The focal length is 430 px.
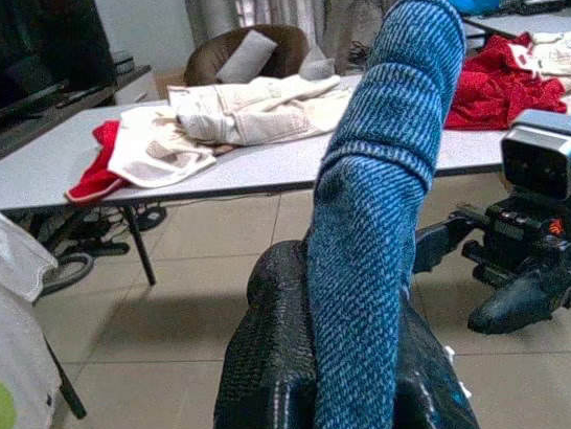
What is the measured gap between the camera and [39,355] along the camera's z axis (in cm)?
86.0

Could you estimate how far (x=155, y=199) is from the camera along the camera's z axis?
748 mm

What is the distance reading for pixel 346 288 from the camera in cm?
6.3

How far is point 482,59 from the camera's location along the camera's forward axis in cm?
83.9

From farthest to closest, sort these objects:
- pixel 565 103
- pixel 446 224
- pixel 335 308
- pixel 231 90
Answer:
pixel 231 90 > pixel 565 103 > pixel 446 224 > pixel 335 308

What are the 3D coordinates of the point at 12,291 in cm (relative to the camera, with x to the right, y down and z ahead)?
(-51.1, 14.4, 77.9)

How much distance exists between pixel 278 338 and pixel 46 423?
1.040 meters

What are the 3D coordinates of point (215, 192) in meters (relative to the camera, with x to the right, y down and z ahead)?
(-0.121, -0.038, 0.733)

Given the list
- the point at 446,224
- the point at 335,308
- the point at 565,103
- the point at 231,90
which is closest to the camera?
the point at 335,308

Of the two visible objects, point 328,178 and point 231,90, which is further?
point 231,90

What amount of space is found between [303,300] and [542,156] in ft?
0.761

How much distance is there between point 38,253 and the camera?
80.4 centimetres

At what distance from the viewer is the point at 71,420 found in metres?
1.123

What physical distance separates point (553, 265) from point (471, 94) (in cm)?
65.0

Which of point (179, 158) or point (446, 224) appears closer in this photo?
point (446, 224)

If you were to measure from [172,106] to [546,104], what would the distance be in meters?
0.730

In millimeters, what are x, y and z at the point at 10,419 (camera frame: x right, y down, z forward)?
(-536, 399, 809)

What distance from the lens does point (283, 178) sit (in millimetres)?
738

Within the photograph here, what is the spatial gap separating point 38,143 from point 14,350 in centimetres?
51.4

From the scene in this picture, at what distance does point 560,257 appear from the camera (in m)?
0.244

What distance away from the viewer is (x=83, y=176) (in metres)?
0.802

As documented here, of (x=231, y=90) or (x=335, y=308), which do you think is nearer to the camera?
(x=335, y=308)

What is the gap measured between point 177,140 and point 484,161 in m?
0.558
